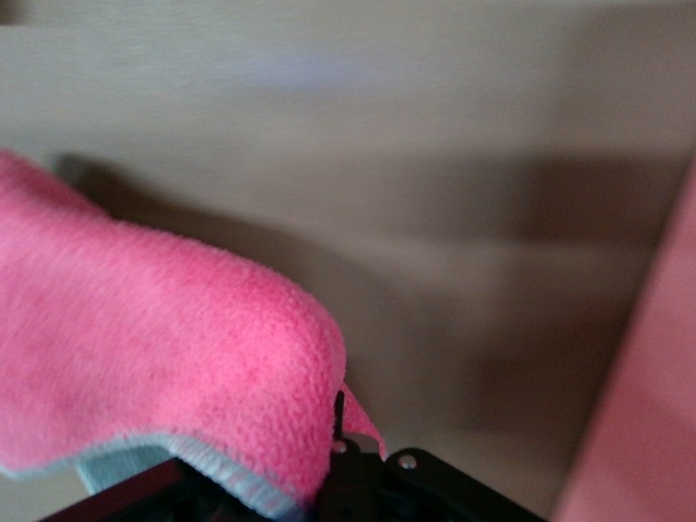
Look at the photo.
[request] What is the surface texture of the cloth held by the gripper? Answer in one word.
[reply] Fuzzy
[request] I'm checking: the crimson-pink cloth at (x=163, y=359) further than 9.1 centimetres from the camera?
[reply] yes
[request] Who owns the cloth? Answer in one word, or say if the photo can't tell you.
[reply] Unknown
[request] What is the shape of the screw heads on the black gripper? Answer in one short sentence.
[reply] The screw heads are round.
